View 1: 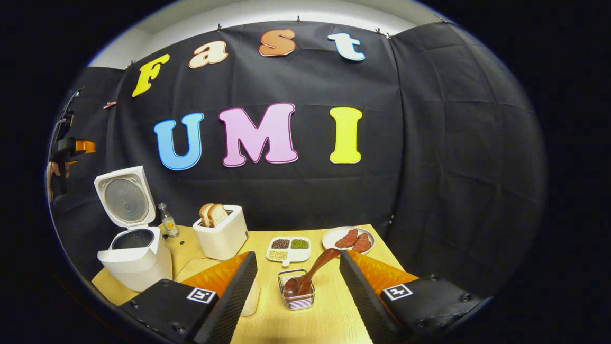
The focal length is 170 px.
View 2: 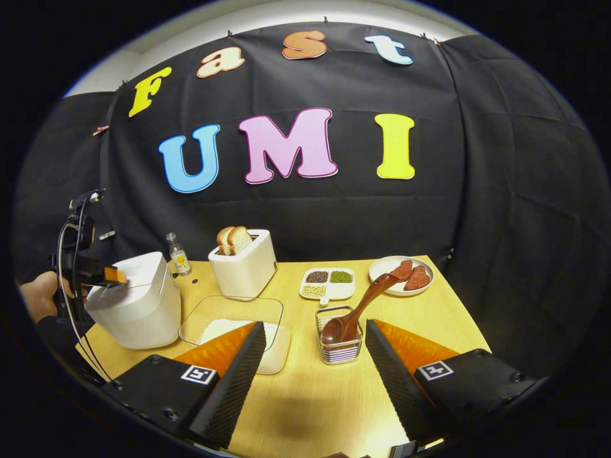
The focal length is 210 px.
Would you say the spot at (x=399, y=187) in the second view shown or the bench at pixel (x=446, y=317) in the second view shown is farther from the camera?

The spot at (x=399, y=187) in the second view shown, I'd say.

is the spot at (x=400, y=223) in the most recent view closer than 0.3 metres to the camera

No.

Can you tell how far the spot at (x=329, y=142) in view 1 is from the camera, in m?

Estimated at 0.774 metres.

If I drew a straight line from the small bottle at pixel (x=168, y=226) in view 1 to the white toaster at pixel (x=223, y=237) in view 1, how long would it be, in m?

roughly 0.374 metres

